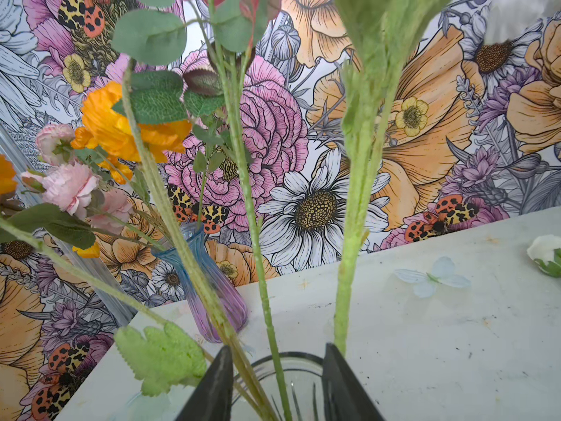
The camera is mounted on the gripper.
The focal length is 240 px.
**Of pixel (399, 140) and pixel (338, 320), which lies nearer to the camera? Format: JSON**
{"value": "pixel (338, 320)"}

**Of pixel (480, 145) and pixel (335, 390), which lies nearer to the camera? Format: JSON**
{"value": "pixel (335, 390)"}

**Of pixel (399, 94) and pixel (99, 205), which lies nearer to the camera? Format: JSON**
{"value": "pixel (99, 205)"}

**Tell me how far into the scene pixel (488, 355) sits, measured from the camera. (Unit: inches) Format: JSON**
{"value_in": 11.6}

